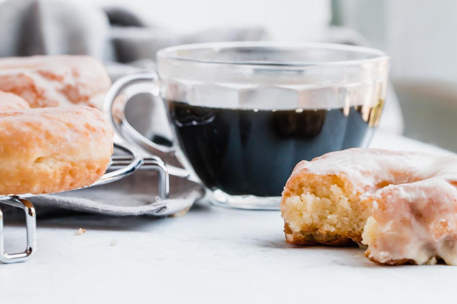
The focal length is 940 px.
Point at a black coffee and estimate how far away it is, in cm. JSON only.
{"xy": [262, 142], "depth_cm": 38.1}
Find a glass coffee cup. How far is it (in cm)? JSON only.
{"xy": [259, 111], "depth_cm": 37.5}
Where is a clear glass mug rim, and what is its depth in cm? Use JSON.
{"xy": [274, 45], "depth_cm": 43.4}
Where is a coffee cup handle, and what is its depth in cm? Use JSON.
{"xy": [122, 123], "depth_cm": 41.3}
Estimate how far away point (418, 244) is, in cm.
31.7
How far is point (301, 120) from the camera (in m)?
0.38
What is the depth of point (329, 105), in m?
0.38
